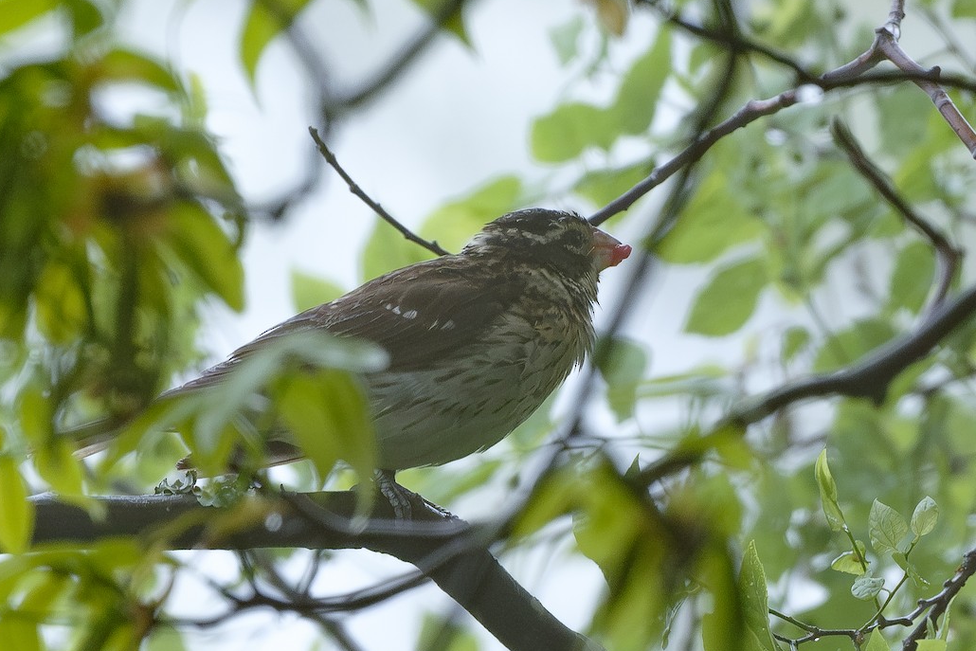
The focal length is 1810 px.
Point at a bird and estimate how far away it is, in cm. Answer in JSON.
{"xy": [452, 340], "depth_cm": 52.9}
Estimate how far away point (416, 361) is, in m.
0.53
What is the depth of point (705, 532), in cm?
30.1
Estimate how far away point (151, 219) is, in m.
0.29
